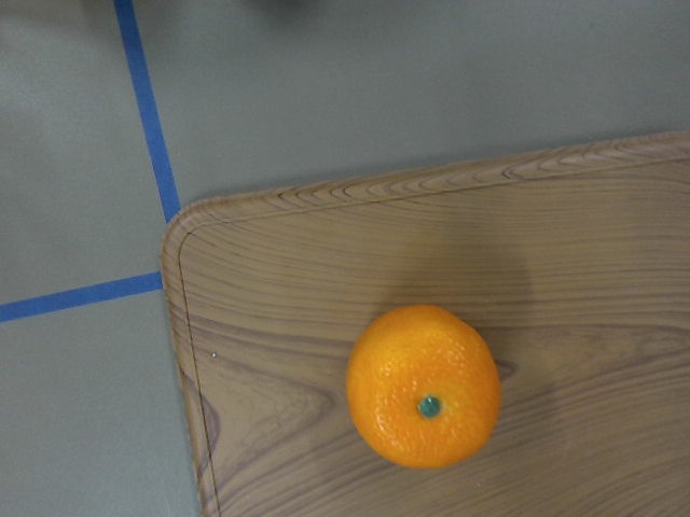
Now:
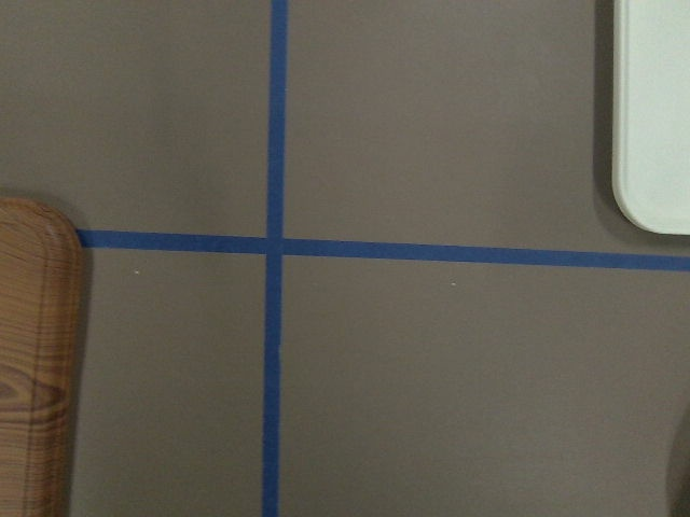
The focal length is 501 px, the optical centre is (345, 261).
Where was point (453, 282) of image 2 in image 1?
out of view
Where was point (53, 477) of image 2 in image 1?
out of view
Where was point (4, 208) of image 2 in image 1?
[670, 145]
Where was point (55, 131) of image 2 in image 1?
[678, 51]
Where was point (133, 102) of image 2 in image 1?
out of view
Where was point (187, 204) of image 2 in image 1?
out of view
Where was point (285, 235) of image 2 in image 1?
out of view
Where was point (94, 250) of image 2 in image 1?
out of view
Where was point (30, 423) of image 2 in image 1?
out of view
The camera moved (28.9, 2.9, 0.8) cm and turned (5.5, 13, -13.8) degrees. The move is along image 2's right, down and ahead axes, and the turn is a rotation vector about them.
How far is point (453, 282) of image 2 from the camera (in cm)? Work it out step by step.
In image 1: out of view, so can't triangulate
Depth by eye ≈ 31.6 cm
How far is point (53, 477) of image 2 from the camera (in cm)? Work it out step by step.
In image 1: out of view, so can't triangulate
Depth by eye ≈ 27.6 cm
